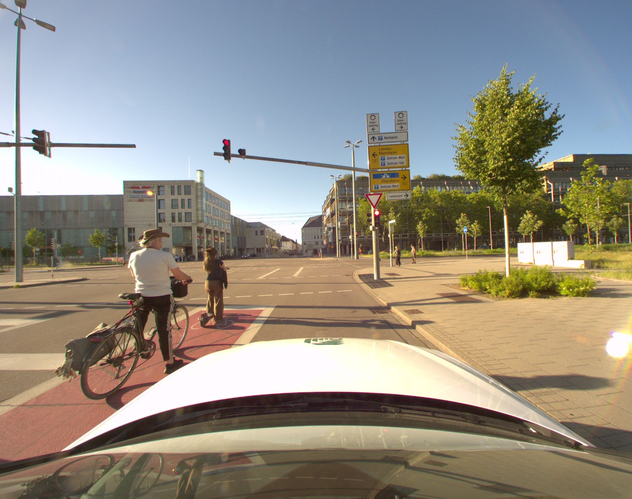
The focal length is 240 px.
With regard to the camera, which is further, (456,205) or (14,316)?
(456,205)

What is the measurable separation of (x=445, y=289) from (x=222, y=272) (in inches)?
264

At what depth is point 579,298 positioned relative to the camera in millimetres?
5594

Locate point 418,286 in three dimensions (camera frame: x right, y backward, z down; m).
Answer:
(3.53, -8.48, 1.38)

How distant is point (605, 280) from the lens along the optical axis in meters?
7.60

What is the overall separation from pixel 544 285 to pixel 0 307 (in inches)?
593

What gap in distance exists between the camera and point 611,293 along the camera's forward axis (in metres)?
5.82

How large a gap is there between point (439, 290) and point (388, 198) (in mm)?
5053

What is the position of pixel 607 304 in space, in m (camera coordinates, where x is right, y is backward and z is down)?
(6.06, -4.98, 1.18)

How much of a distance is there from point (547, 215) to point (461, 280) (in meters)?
73.2

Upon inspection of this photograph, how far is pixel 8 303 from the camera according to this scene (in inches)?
284

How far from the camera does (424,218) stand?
5348cm

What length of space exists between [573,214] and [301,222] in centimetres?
2941

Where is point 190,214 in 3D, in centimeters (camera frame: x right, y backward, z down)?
(-3381, -6164, -868)

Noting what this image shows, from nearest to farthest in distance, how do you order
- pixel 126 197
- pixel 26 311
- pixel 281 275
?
pixel 26 311, pixel 281 275, pixel 126 197

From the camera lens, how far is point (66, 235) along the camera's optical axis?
194 feet

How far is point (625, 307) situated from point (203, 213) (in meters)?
69.7

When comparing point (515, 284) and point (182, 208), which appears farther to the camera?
point (182, 208)

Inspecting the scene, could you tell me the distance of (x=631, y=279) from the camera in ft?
24.2

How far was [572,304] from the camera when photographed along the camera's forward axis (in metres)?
5.12

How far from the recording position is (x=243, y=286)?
9.77 meters

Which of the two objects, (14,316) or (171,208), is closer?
(14,316)

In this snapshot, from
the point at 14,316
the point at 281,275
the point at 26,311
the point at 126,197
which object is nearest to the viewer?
the point at 14,316
